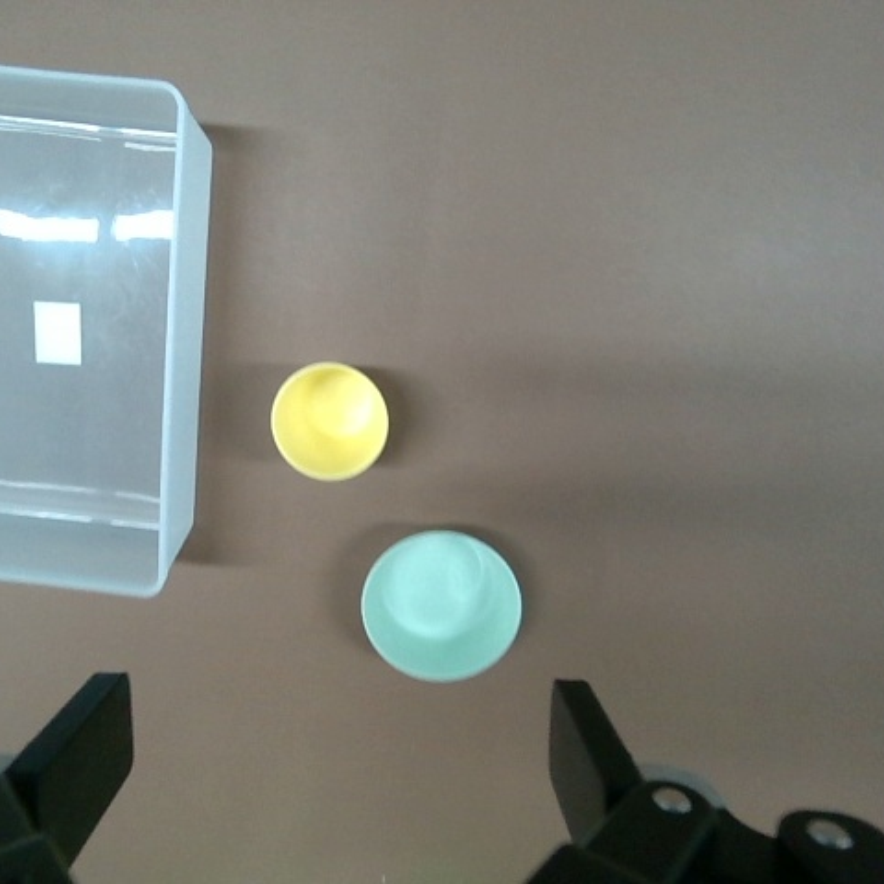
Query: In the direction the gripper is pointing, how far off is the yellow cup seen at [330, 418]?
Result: 390 mm more.
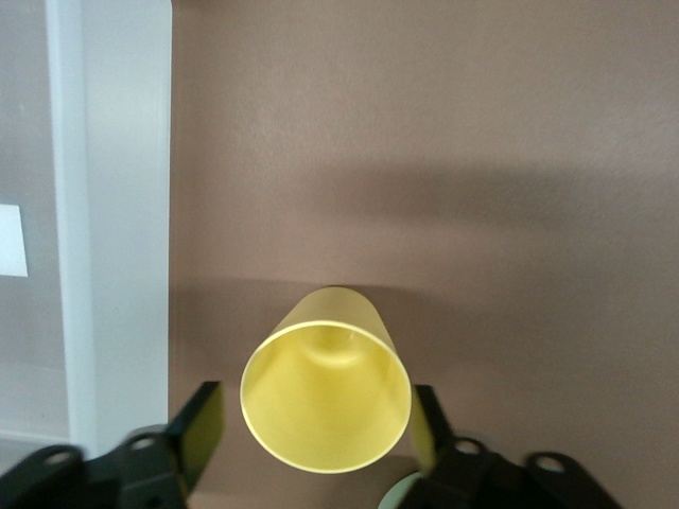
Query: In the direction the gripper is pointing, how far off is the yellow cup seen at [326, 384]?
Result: 87 mm more.
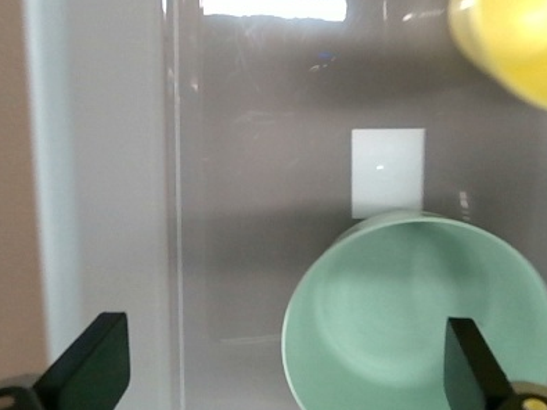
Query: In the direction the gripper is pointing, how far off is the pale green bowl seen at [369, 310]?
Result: 113 mm more.
